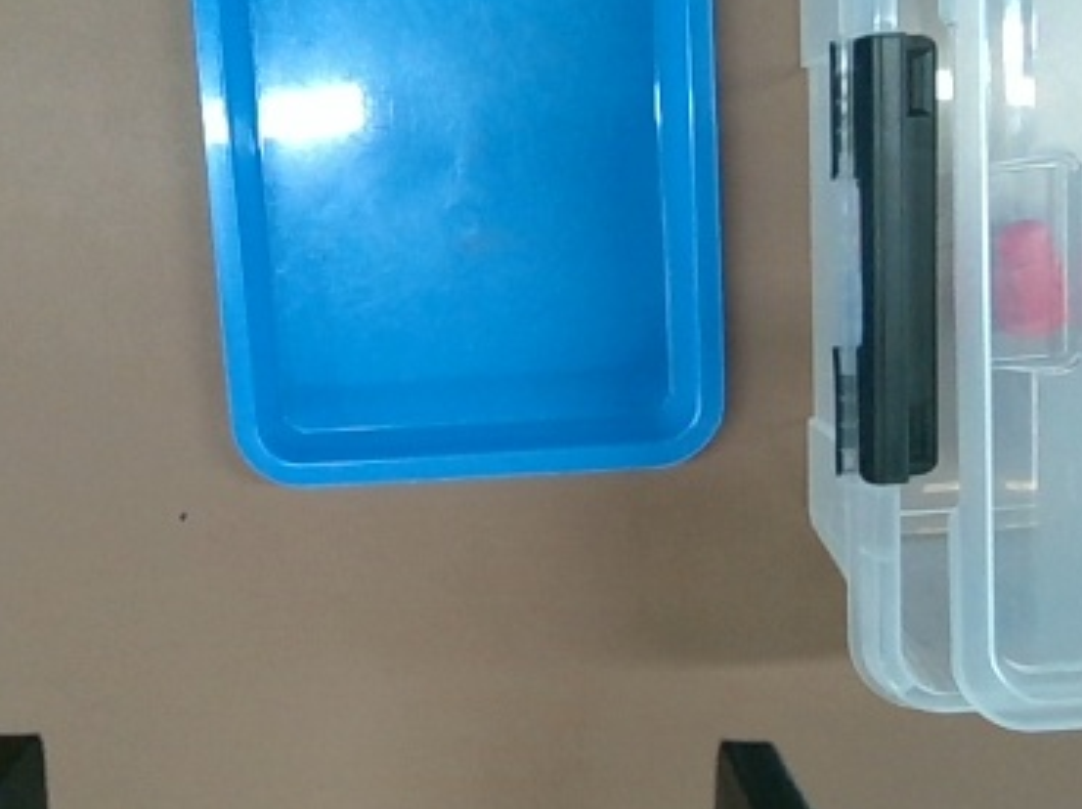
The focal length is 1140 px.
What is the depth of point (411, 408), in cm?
63.9
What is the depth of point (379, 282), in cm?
62.9
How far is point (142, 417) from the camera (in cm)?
64.5
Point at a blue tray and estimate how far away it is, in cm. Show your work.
Location: (453, 21)
Edges: (208, 167), (717, 136)
Span in pixels = √((717 − 208)² + (167 − 136)²) = 510 px
Real span ≈ 26.6 cm
Depth = focal length × real span / span in pixels = 1140 × 26.6 / 510 = 59.5 cm
